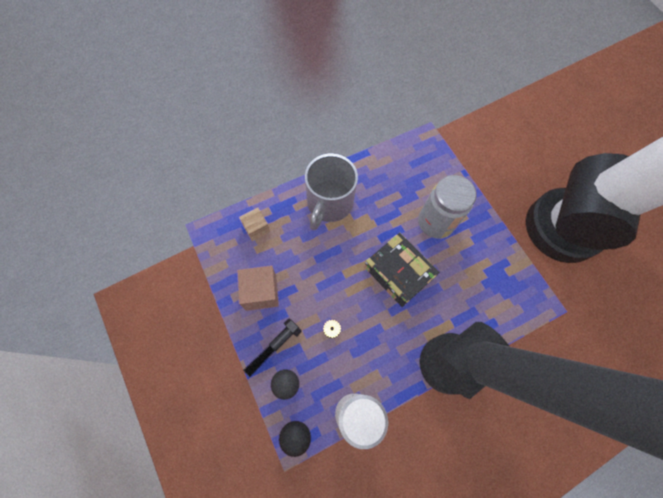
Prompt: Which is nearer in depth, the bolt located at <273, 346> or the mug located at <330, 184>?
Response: The bolt

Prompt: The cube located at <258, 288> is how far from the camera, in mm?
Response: Approx. 533 millimeters

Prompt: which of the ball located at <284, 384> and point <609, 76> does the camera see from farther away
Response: Point <609, 76>

